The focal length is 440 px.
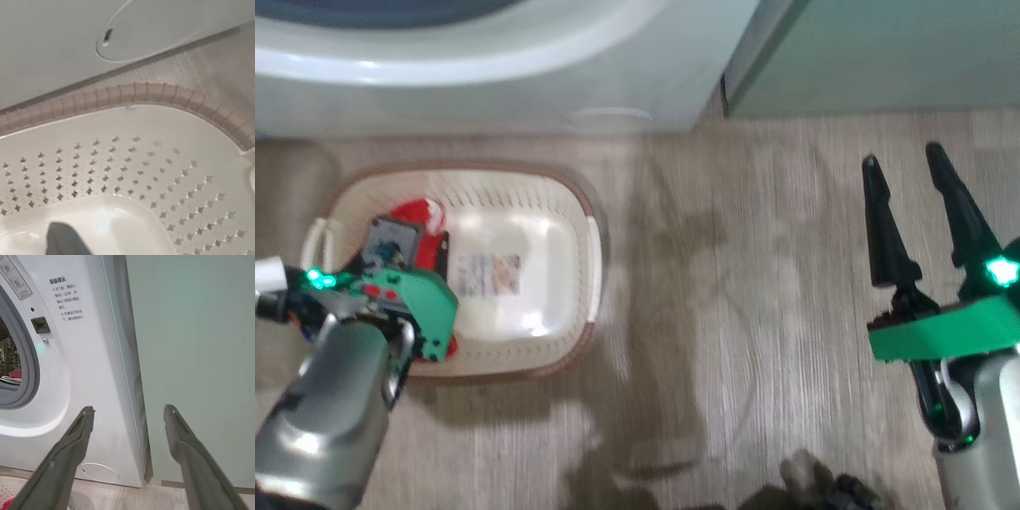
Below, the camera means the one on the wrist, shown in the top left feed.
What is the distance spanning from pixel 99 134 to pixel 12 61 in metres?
0.089

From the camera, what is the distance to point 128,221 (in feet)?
1.290

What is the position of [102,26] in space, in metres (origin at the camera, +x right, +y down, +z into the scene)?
(-0.019, -0.072, 0.335)

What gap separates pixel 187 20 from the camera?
0.387m

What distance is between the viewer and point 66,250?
0.093m

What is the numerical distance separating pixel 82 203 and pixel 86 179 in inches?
1.78

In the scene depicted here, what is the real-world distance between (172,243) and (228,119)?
0.138 m

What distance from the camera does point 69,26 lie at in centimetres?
31.3

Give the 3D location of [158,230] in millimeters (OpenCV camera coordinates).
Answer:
(25, 84, 374)

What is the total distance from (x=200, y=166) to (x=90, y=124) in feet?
0.235

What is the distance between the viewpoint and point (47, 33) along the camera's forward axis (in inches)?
12.17

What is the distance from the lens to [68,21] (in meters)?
0.307

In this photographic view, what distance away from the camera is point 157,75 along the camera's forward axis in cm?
46.2

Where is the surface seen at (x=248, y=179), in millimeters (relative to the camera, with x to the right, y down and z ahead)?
(63, 29, 272)

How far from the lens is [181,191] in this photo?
323 millimetres

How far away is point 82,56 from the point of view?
36.2 cm
